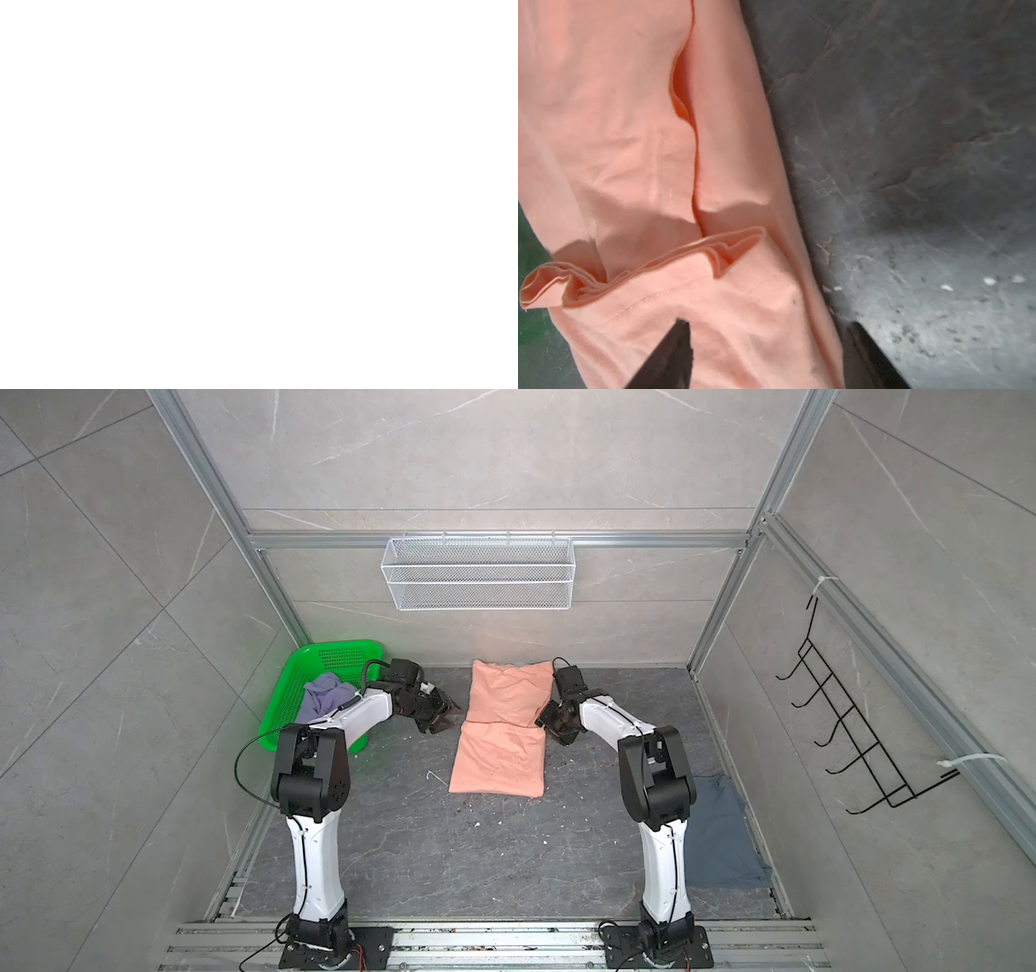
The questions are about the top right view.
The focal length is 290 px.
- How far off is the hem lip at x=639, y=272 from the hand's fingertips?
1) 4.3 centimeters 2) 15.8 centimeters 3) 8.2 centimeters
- 3
